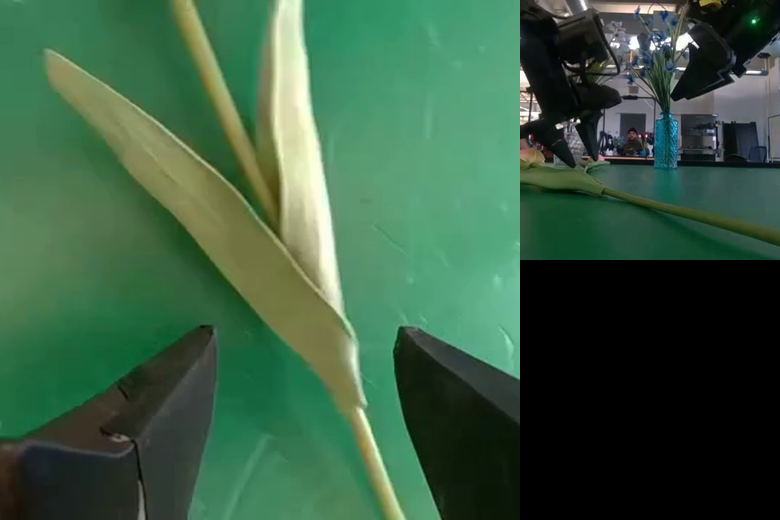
The tulip stem near 368,455 is located 3 cm from the end effector's fingertips.
The distance from the fingertips to the leaf near 202,217 is 4 cm.
